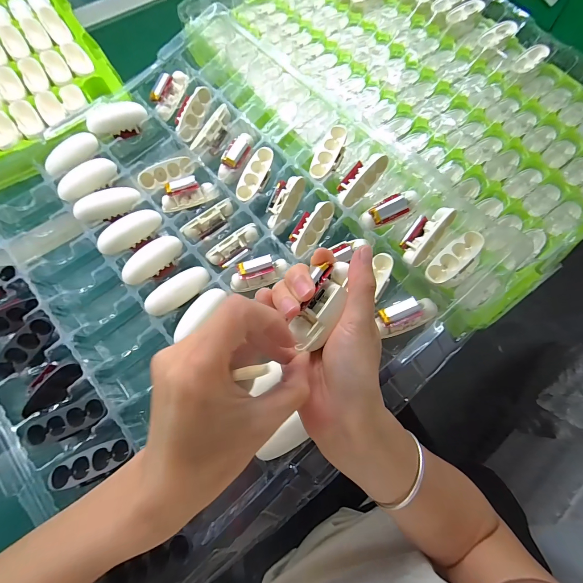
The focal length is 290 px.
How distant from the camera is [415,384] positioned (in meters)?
0.247

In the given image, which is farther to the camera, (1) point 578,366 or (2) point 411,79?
(1) point 578,366

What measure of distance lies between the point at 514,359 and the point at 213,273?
1195 millimetres

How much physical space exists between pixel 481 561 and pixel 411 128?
452mm

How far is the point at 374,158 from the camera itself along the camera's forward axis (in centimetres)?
28.9

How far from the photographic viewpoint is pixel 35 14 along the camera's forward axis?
1.478 feet

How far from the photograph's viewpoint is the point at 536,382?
1.003m

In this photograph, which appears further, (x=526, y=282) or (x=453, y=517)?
(x=526, y=282)

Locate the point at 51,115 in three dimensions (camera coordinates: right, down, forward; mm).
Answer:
(-318, -234, 399)

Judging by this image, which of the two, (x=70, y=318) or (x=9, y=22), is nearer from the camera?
(x=70, y=318)

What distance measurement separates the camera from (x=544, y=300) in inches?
43.43

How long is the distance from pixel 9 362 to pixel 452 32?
689 millimetres

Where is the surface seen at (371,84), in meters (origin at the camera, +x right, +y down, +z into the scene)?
(0.112, -0.287, 0.401)

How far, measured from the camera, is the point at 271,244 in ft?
0.997

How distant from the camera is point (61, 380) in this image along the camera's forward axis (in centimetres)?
25.7

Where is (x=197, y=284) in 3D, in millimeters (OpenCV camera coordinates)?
(-93, -7, 292)

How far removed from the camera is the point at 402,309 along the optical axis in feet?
0.842

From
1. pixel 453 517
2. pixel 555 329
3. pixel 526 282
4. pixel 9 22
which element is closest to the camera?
pixel 453 517

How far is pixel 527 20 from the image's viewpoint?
1.325 ft

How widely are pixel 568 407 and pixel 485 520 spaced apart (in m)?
0.801

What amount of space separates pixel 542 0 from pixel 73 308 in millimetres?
793

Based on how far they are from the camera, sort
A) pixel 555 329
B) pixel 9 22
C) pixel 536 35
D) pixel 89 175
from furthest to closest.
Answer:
pixel 555 329, pixel 9 22, pixel 536 35, pixel 89 175

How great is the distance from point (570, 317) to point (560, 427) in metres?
0.590
